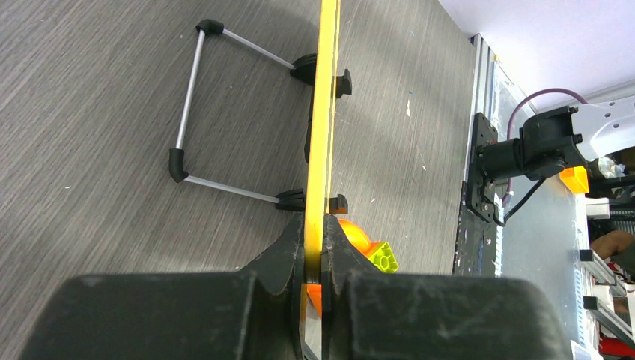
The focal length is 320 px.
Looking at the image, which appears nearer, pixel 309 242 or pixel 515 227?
pixel 309 242

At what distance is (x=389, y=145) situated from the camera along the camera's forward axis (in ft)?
1.40

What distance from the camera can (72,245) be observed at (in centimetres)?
20.7

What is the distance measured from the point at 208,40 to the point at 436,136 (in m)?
0.36

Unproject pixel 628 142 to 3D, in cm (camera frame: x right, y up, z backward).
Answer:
(39.1, 5.0, -40.2)

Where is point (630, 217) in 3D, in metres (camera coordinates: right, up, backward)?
(3.029, -0.337, -3.094)

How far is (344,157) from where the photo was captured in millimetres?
372

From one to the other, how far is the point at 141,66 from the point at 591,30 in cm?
79.3

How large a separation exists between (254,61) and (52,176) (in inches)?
7.76

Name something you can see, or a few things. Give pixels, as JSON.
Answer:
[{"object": "wire stand", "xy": [190, 89]}]

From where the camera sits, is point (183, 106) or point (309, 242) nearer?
point (309, 242)

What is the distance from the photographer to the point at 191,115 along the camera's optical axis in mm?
273

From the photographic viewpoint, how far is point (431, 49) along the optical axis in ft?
1.80

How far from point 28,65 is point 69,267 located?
5.34 inches

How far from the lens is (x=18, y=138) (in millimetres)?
202

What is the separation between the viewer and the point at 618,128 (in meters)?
0.40

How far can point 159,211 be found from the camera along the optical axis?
244mm
